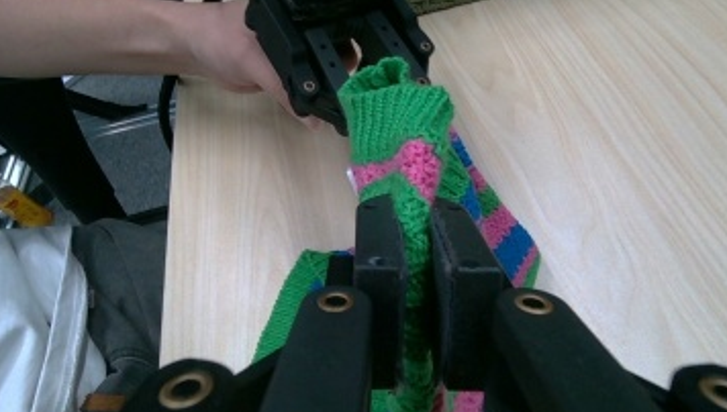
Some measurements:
[request] What's the depth to the spot at (x=139, y=123)?
[reply] 140.5 cm
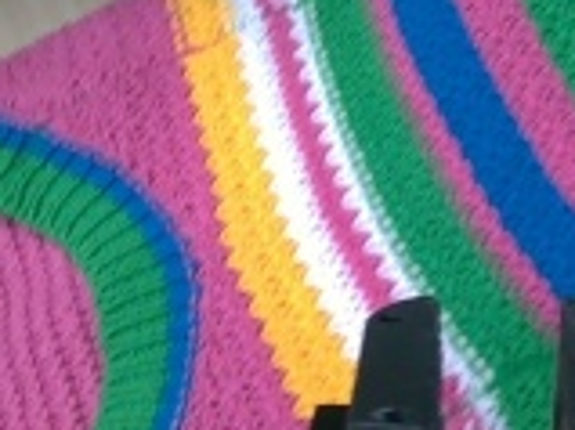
[request] What's the depth to the spot at (x=374, y=84)?
[reply] 18.1 cm
